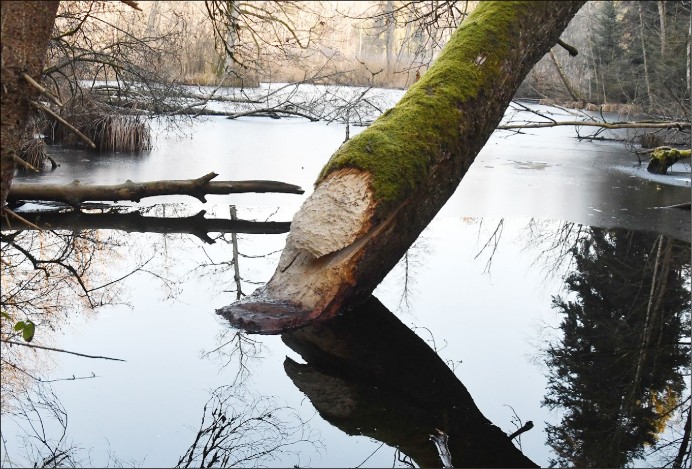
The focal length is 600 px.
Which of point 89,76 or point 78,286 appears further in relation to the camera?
point 89,76

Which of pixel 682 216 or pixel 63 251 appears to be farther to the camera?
pixel 682 216

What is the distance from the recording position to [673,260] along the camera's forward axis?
6117 millimetres

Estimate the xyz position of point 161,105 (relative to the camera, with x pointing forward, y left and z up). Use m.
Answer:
(10.52, 3.27, 2.28)

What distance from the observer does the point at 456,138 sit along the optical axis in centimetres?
462

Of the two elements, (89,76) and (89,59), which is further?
(89,76)

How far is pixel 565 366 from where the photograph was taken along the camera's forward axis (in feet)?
12.4

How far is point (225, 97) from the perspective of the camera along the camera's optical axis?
15547 millimetres

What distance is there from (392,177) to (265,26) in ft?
14.5

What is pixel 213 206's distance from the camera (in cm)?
812

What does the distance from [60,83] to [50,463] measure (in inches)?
342

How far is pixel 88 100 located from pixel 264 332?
7.75 metres

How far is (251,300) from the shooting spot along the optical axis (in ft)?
14.4

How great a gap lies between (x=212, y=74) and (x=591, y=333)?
1373cm

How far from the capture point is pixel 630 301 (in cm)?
498

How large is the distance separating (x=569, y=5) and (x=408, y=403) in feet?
12.7

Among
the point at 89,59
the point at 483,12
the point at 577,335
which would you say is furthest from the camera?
the point at 89,59

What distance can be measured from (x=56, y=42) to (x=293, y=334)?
4.58 m

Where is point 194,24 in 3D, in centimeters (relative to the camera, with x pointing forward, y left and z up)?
(1720, 437, 606)

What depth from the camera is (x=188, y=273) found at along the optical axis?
528 centimetres

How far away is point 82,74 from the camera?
9.16 metres

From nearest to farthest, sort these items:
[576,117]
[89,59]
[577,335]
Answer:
1. [577,335]
2. [89,59]
3. [576,117]

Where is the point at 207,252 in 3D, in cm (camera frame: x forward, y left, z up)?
(592, 138, -18)
